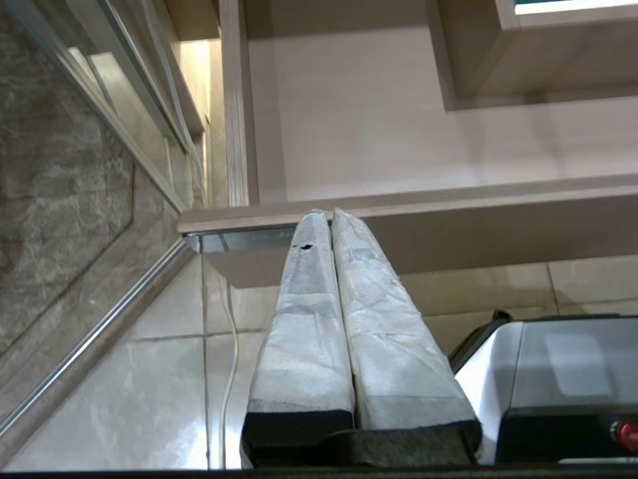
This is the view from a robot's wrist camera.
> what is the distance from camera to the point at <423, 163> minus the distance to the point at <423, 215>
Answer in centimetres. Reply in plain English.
The point at <423, 163> is farther by 21.3 cm.
